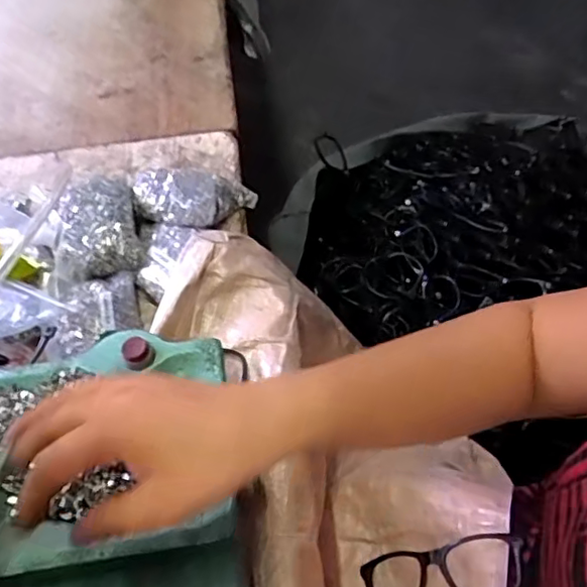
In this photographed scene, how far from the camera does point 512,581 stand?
48.2 centimetres

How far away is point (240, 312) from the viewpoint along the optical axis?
0.59 metres

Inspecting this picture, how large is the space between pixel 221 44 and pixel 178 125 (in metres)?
0.56

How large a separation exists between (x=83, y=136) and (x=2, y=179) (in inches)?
6.05

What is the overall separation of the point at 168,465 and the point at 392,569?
1.062 ft

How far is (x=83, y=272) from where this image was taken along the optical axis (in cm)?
62.9

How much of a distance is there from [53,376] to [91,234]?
211 millimetres

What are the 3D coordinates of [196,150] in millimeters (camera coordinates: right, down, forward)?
(-140, -205, 875)

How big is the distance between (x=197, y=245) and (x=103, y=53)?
84.5 centimetres

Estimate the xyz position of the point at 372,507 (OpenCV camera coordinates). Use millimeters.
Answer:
(77, 207, 590)

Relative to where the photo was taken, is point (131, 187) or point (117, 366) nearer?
point (117, 366)

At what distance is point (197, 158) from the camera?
33.84 inches

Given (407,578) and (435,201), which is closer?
(407,578)

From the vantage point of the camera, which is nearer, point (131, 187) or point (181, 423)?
point (181, 423)

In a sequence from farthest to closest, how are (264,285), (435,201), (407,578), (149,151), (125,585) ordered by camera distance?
(435,201)
(149,151)
(264,285)
(407,578)
(125,585)

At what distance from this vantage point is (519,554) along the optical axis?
1.579 feet

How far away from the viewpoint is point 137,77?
3.704ft

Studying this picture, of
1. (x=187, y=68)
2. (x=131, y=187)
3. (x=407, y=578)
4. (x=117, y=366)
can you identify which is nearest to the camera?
(x=117, y=366)

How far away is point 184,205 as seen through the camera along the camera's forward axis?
682 mm

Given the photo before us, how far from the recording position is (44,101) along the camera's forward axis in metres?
1.02

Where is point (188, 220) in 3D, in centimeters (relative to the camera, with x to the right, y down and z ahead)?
(-11.7, -8.1, 67.6)

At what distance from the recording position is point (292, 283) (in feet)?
2.08
